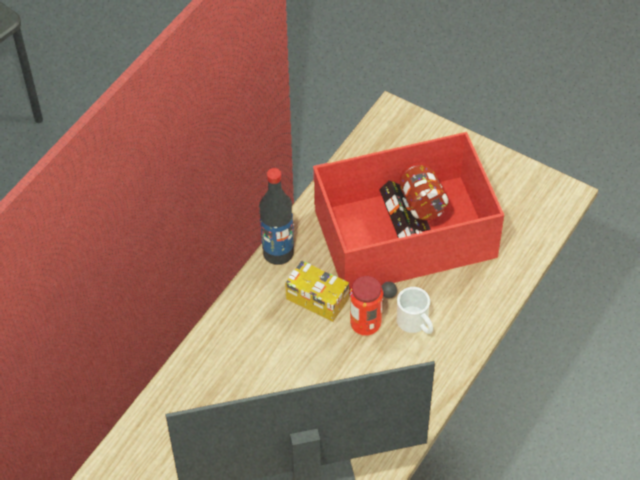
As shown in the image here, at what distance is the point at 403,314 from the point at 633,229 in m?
1.433

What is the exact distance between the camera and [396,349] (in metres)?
3.352

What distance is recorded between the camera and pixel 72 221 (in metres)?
3.324

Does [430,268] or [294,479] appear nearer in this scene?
[294,479]

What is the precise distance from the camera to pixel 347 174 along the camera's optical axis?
3500 mm

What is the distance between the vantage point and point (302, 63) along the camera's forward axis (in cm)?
493.9

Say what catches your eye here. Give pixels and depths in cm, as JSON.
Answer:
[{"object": "bottle", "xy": [276, 222], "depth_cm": 335.4}, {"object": "box", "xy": [317, 291], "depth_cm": 336.3}]

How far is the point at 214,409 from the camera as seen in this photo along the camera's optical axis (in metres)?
2.772

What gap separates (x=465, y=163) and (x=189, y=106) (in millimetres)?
684

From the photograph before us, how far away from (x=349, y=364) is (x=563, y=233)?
0.633 metres

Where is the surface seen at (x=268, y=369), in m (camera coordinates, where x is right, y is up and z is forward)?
(-0.116, -0.292, 3.324)

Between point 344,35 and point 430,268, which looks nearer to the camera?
point 430,268

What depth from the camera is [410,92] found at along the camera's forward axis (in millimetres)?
4858

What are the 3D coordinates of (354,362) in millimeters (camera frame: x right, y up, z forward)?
(78, -277, 3333)

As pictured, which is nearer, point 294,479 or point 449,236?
point 294,479

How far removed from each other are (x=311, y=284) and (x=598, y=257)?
1.389 m

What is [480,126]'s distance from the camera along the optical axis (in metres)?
4.769

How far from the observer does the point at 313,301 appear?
3373 millimetres
